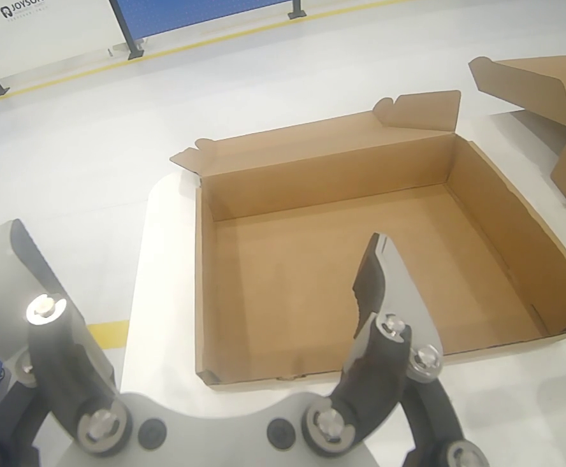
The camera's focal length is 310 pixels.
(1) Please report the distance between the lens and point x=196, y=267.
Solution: Roughly 0.299 m from the viewpoint.
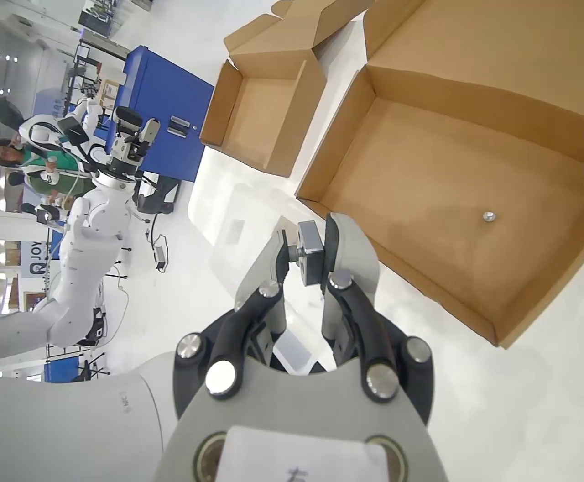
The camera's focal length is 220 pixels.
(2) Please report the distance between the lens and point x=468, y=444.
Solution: Roughly 0.250 m from the viewpoint.
